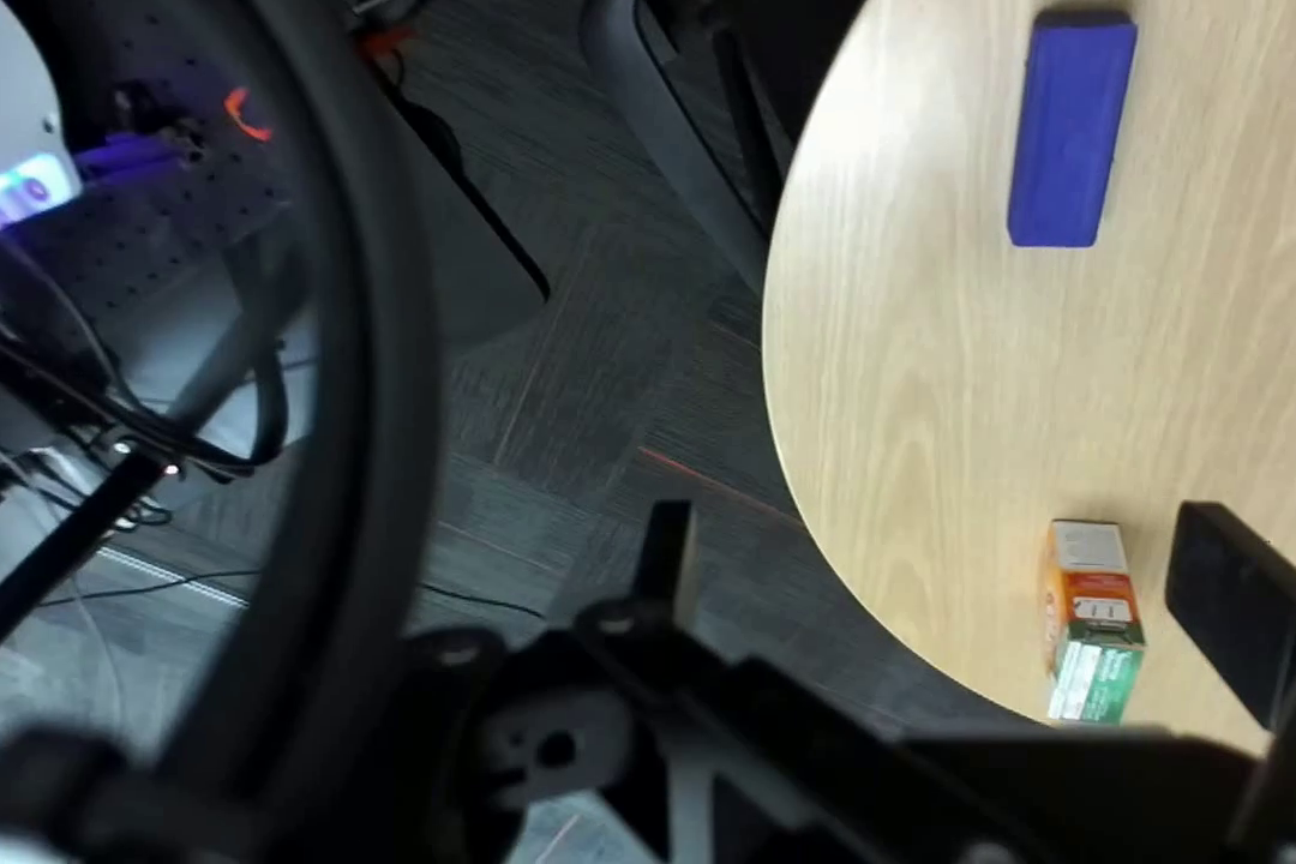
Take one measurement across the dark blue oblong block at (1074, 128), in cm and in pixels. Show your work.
True size ≈ 5.5 cm
Endpoints: (1019, 121), (1116, 135)
Size in the image = sqrt((1116 - 1019)^2 + (135 - 121)^2) = 98 px
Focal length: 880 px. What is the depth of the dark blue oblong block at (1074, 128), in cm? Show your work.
Distance = focal length * true size / size in the image = 880 * 5.5 / 98 = 49.4 cm
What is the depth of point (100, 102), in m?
0.527
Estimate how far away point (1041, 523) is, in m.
0.693
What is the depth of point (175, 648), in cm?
225.6
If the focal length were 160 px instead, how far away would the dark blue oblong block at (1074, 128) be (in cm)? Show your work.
Distance = focal length * true size / size in the image = 160 * 5.5 / 98 = 9.0 cm
